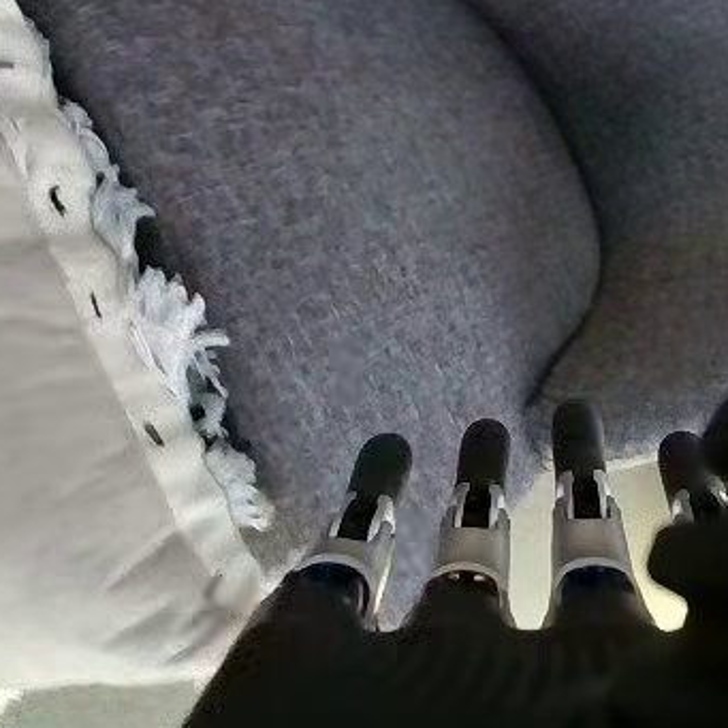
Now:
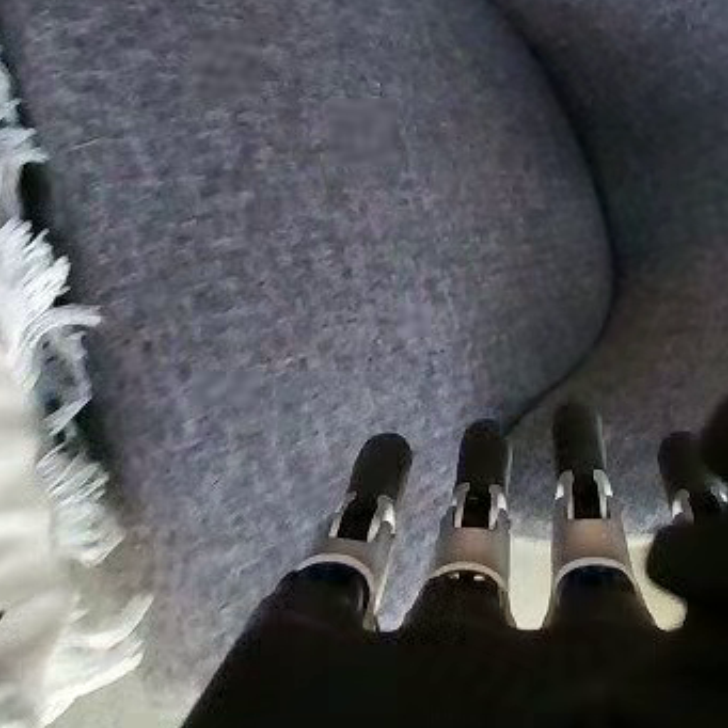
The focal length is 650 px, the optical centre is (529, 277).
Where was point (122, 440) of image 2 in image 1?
[258, 432]
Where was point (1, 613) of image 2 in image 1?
[220, 572]
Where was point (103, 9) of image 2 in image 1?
[176, 78]
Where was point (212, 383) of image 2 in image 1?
[326, 376]
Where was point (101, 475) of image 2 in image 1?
[249, 461]
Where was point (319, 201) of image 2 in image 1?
[370, 214]
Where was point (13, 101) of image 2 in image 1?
[114, 165]
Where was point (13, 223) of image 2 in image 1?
[150, 271]
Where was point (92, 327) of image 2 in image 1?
[223, 346]
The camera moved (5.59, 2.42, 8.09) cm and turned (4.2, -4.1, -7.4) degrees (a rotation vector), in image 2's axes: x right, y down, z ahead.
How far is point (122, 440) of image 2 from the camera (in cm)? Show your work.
In image 1: (258, 432)
Lens distortion: small
Corrected for the turn = (258, 432) rotated by (-4.2, 4.1, 7.4) degrees = (286, 445)
Shift in x = 286 - 122 = 164 px
Pixels from centre = 286 - 529 = -243 px
Depth = (focal length * move right - pixels from centre * move ahead) / shift = (650 * 5.59 - (-243) * 8.09) / 164 = (3633.5 - (-1965.87)) / 164 = 5599.37 / 164 = 34.1 cm
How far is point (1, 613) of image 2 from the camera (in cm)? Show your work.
In image 1: (220, 572)
Lens distortion: small
Corrected for the turn = (220, 572) rotated by (-4.2, 4.1, 7.4) degrees = (228, 580)
Shift in x = 228 - 1 = 227 px
Pixels from centre = 228 - 529 = -301 px
Depth = (focal length * move right - pixels from centre * move ahead) / shift = (650 * 5.59 - (-301) * 8.09) / 227 = (3633.5 - (-2435.09)) / 227 = 6068.59 / 227 = 26.7 cm
